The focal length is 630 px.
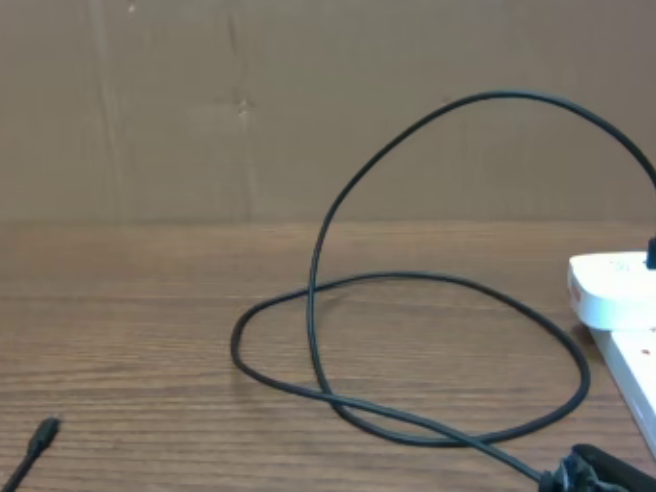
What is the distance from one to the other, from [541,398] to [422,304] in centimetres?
12.5

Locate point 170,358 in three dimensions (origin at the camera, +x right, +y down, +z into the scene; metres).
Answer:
(-0.113, 0.081, 0.437)

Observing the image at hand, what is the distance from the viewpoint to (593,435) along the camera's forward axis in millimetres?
355

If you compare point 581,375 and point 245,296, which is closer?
point 581,375

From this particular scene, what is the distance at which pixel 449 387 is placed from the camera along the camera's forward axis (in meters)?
0.396

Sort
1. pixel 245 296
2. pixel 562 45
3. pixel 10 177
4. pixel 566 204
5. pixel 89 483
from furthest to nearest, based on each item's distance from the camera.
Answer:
pixel 10 177
pixel 566 204
pixel 562 45
pixel 245 296
pixel 89 483

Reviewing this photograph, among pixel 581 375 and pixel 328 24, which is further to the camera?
pixel 328 24

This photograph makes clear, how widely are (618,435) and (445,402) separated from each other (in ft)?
0.299

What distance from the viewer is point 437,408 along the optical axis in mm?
380

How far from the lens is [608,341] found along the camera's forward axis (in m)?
0.405

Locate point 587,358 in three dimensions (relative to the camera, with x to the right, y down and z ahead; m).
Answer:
(0.163, 0.072, 0.417)

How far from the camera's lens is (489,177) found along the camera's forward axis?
1.999ft

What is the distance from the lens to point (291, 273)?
541 mm

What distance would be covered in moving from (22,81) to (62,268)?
0.697ft

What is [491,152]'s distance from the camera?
0.599 meters

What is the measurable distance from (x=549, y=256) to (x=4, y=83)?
56.3cm

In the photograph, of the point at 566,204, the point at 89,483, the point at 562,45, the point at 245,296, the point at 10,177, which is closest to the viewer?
the point at 89,483

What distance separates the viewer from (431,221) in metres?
0.627

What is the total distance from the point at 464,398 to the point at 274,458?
121 millimetres

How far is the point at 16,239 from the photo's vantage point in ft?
2.120

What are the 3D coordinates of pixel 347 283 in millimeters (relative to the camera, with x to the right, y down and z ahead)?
(14, 31, 521)

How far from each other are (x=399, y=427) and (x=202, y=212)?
0.369 meters

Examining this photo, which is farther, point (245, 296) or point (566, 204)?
point (566, 204)
